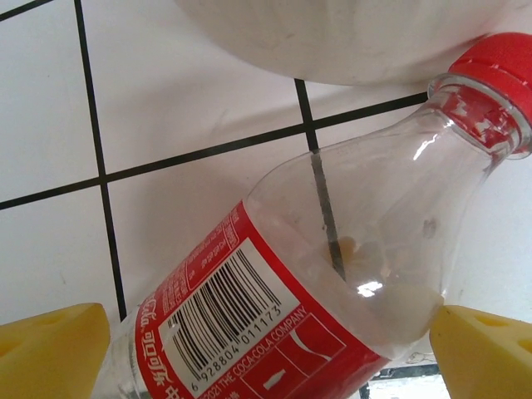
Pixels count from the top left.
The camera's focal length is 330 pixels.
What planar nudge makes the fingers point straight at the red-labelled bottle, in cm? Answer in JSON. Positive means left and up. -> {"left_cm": -1.0, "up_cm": 2.5}
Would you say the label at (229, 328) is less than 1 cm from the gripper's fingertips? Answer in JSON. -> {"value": false}
